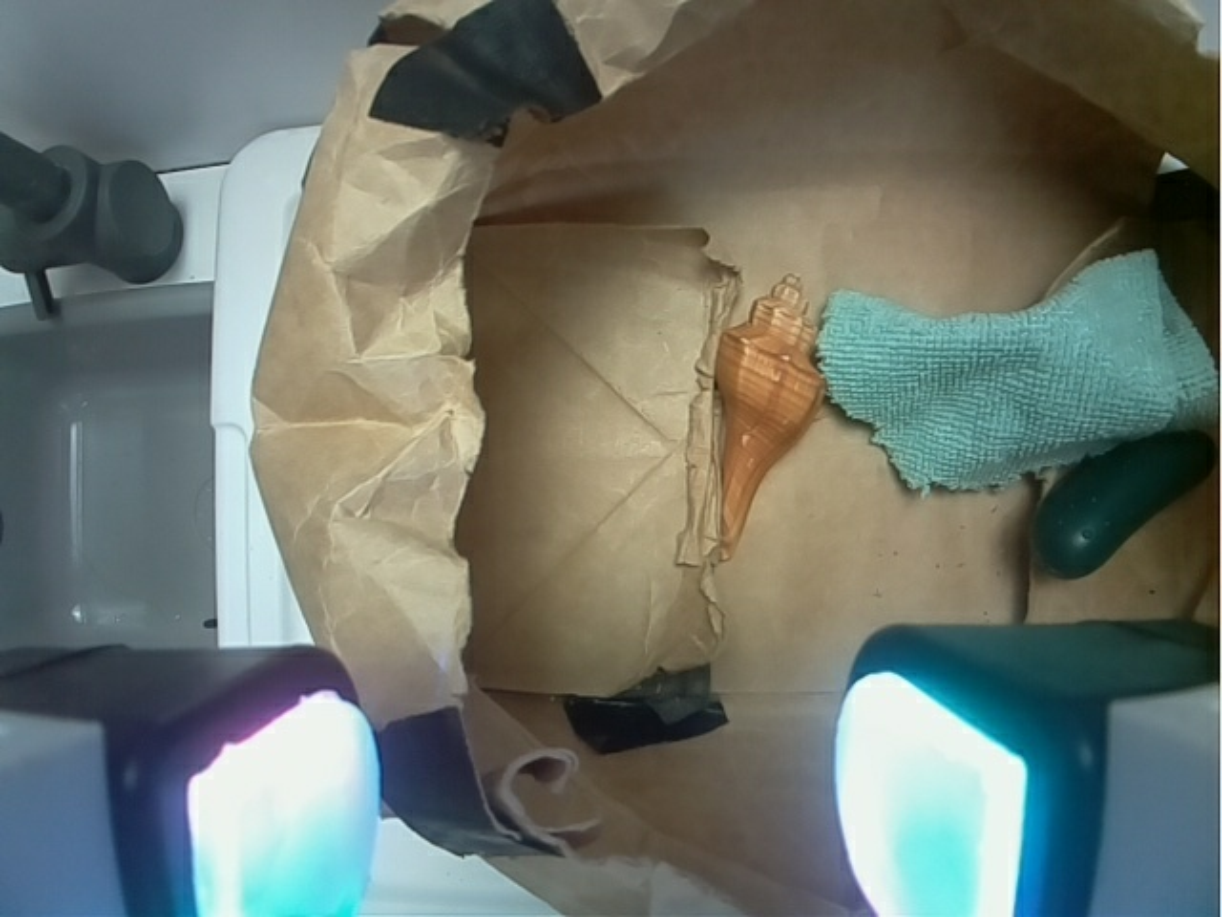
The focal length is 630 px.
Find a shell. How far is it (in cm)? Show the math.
Location: (764, 392)
Endpoints: (721, 419), (815, 416)
Apparent size = √((815 − 721)² + (419 − 416)²) = 94 px
Actual size ≈ 2.7 cm
Depth = focal length × actual size ÷ apparent size = 630 × 2.7 ÷ 94 = 18.1 cm
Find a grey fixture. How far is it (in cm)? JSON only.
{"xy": [88, 209], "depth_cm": 20.5}
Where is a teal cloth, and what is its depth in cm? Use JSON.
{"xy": [1014, 373], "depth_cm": 16.5}
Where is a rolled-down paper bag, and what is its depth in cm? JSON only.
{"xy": [361, 440], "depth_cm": 11.1}
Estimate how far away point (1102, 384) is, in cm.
15.3
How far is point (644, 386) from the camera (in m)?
0.204
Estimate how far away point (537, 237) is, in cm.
20.4
